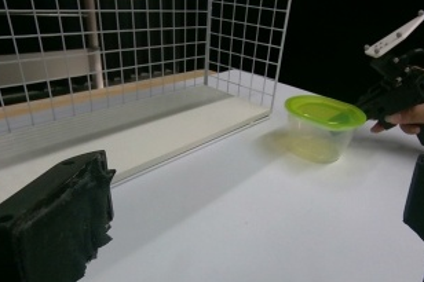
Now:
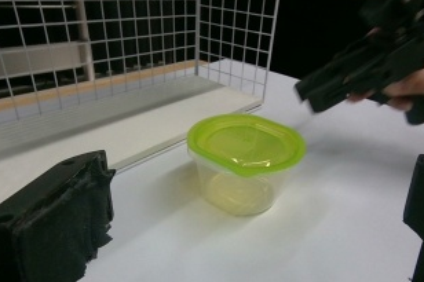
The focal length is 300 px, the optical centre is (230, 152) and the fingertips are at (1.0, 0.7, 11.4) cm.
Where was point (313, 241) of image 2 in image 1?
[319, 249]
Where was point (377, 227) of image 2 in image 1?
[385, 237]
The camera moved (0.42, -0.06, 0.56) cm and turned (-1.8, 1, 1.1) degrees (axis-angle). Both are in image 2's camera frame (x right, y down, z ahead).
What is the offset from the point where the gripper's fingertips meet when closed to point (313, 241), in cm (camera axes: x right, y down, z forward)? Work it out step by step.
In image 1: (319, 249)
Lens distortion: small
With the camera's turn undone = (319, 249) rotated by (1.8, -1, -1.1) degrees = (314, 237)
Shift in y = 237 − 241 = -4 px, too small to triangulate
Depth ≈ 25.6 cm
Right of the camera = (x − centre x) × depth ÷ focal length = (313 − 230) × 25.6 ÷ 300 = 7.1 cm
Down from the camera = (y − centre y) × depth ÷ focal length = (241 − 152) × 25.6 ÷ 300 = 7.6 cm
Offset = (right, down, depth) − fingertips = (7.1, 7.6, 25.6) − (1.0, 0.7, 11.4) = (6.1, 6.9, 14.2) cm
Between the fingers? no
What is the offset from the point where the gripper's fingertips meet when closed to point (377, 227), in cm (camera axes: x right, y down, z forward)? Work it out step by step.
In image 1: (385, 237)
Lens distortion: small
With the camera's turn undone = (385, 237) rotated by (1.8, -1, -1.1) degrees = (379, 223)
Shift in y = 223 − 227 = -4 px, too small to triangulate
Depth ≈ 27.7 cm
Right of the camera ≈ 13.8 cm
Down from the camera ≈ 7.0 cm
Offset = (right, down, depth) − fingertips = (13.8, 7.0, 27.7) − (1.0, 0.7, 11.4) = (12.8, 6.3, 16.3) cm
Between the fingers? no
